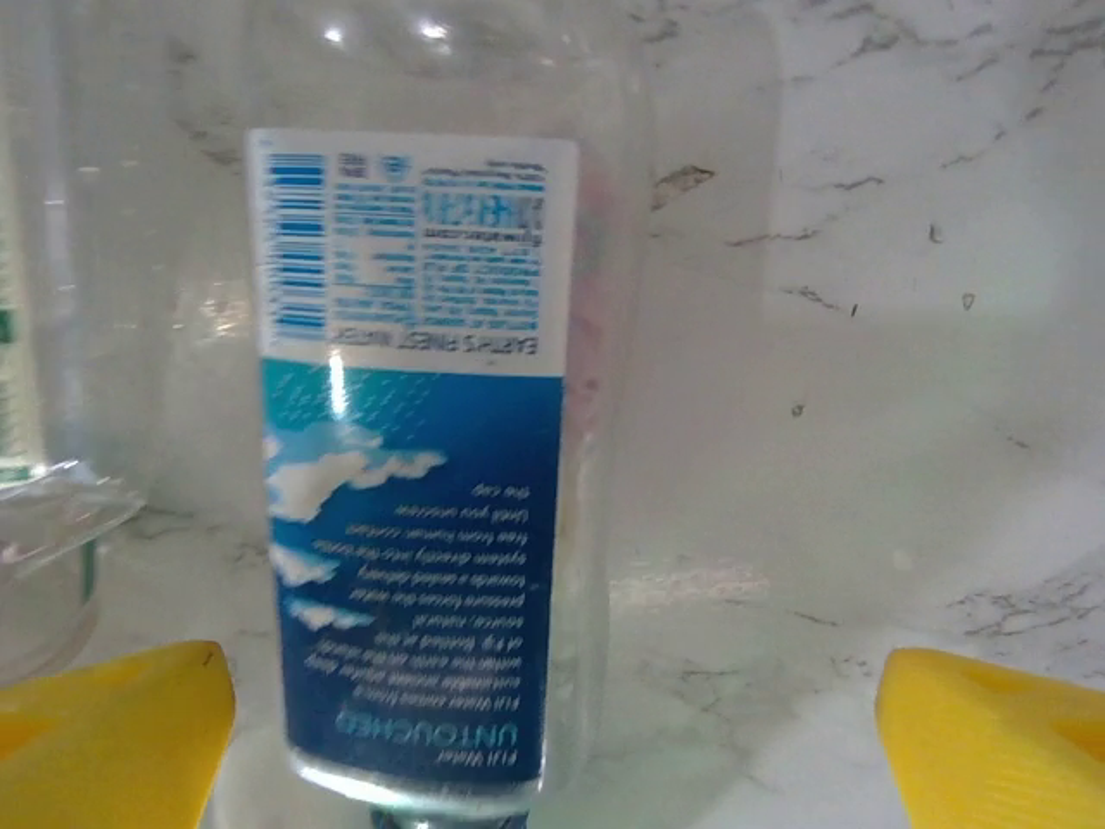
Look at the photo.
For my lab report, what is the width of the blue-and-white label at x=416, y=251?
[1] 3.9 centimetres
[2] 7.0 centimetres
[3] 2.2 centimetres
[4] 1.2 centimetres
1
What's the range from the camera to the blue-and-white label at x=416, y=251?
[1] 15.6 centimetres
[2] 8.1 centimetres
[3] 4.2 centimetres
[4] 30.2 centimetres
2
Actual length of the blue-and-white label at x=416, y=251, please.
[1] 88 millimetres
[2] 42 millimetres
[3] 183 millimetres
1
